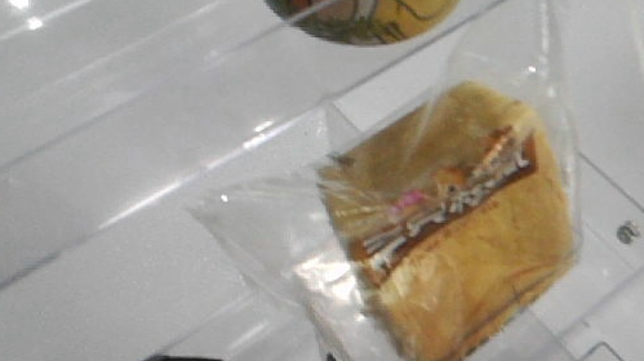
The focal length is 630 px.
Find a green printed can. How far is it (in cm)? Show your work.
Location: (365, 8)
Edge pixels: (274, 14), (449, 14)
Apparent size = 449 − 274 = 175 px
Actual size ≈ 5.0 cm
Depth = focal length × actual size / apparent size = 630 × 5.0 / 175 = 18.0 cm
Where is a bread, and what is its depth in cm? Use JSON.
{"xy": [453, 226], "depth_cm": 18.7}
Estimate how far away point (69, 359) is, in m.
0.34
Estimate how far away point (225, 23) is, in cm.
46.2
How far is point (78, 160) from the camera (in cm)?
40.0
